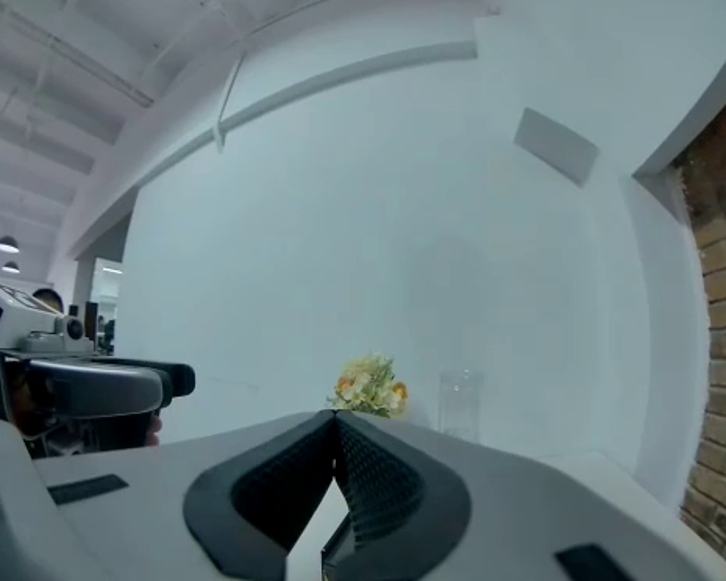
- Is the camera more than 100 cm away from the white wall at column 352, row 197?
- nope
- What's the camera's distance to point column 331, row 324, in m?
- Estimated at 0.676 m.
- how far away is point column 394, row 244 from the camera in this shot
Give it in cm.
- Around 65.5 cm.
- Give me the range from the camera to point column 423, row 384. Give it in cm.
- 58.3 cm.
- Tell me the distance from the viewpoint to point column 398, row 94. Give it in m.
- Looks like 0.715 m.
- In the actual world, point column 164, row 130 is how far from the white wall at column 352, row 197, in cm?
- 176.4 cm or so.
